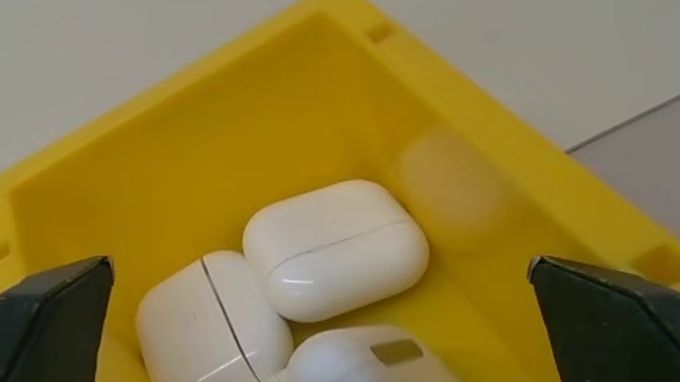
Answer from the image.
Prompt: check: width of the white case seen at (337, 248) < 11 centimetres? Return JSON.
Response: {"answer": true}

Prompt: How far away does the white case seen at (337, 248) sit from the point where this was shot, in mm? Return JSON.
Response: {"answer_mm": 167}

